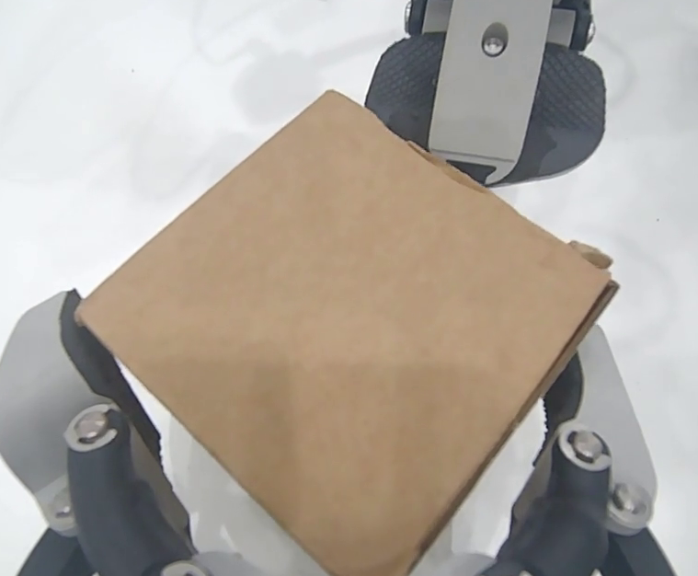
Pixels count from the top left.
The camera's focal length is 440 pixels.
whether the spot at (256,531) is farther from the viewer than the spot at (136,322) yes
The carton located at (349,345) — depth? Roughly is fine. I'd estimate 0.08 m.
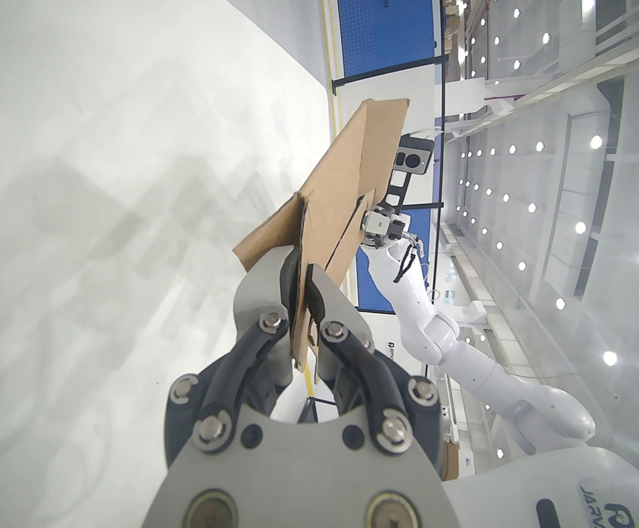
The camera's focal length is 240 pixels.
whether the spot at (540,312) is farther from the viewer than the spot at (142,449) yes
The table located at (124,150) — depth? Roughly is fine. I'd estimate 0.16 m.
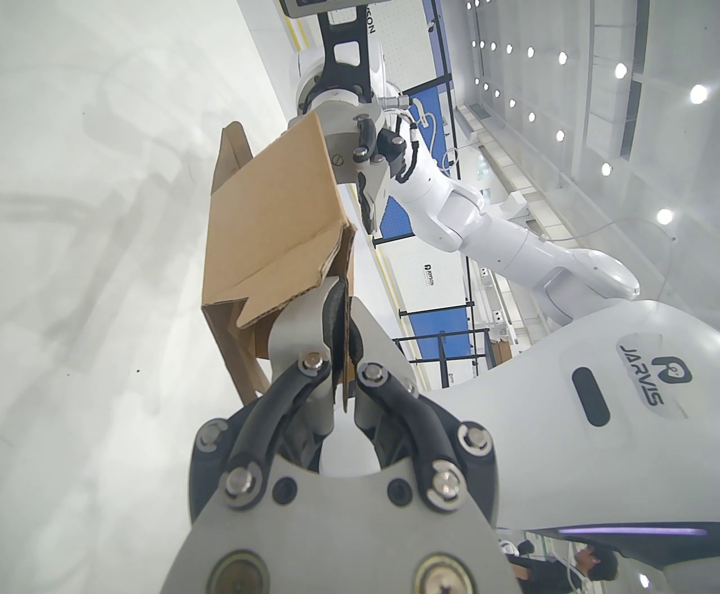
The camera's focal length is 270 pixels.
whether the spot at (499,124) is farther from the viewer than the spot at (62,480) yes
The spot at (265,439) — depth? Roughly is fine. I'd estimate 0.07 m.
